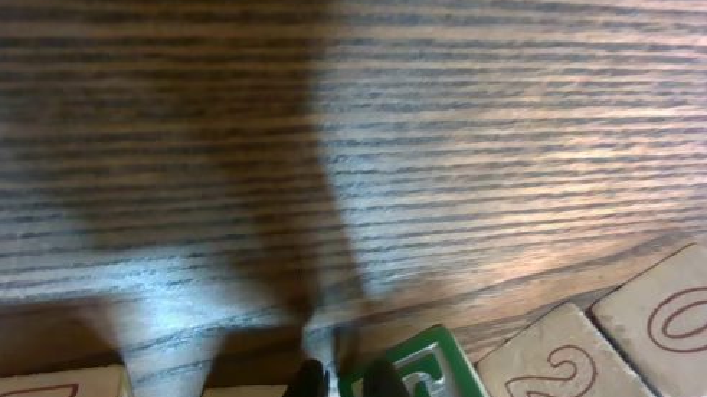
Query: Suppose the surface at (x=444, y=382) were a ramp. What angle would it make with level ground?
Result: 86°
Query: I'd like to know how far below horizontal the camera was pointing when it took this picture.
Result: 54°
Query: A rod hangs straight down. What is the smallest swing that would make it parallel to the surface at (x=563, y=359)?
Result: 0°
